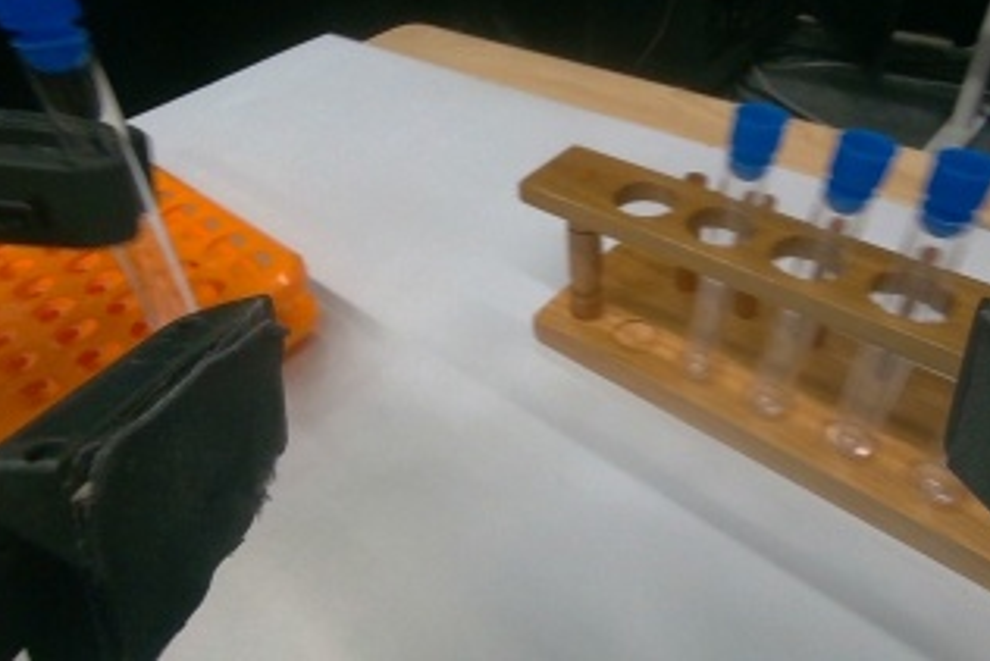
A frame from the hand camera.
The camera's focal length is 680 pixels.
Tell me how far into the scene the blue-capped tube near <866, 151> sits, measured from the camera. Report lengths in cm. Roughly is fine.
18

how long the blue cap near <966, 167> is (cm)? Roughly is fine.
2

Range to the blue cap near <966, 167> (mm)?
170

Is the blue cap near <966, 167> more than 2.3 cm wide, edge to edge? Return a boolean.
False

